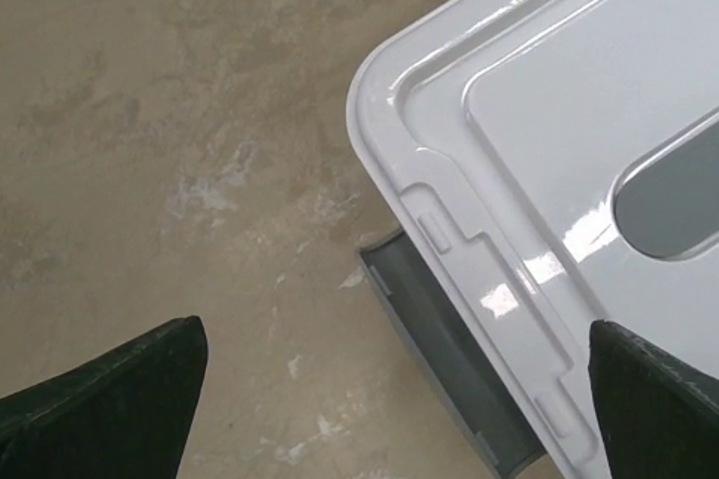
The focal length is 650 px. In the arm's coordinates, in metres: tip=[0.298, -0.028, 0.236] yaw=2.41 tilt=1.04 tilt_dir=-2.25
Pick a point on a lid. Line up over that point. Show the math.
Lid: pixel (700, 133)
Where the gripper would land: (428, 339)
Error right in the image: about 0.096 m
Error up in the image: about 0.070 m
Image right, in the arm's axes = (cos(yaw), sin(yaw)) = (cos(2.41), sin(2.41)) = (-0.744, 0.668)
Image up, in the arm's axes = (-sin(yaw), cos(yaw)) = (-0.668, -0.744)
Move = error right * image right + error up * image up = 0.096 * (-0.744, 0.668) + 0.070 * (-0.668, -0.744) = (-0.118, 0.012) m
Target = tip + move = (0.298, -0.028) + (-0.118, 0.012) = (0.180, -0.016) m
Distance to move = sqrt((-0.118)^2 + 0.012^2) = 0.119 m
Already lined up (within 0.02 m)? 0.119 >= 0.02, so no
